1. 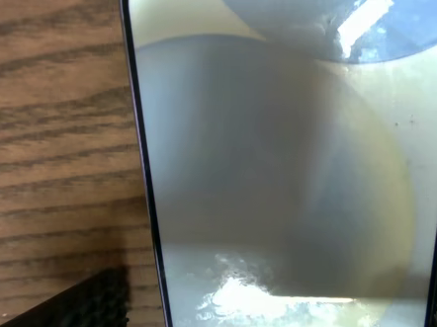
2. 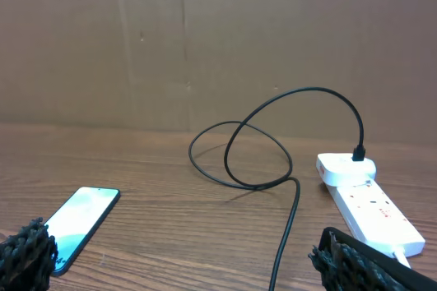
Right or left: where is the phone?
Left
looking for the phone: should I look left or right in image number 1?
Right
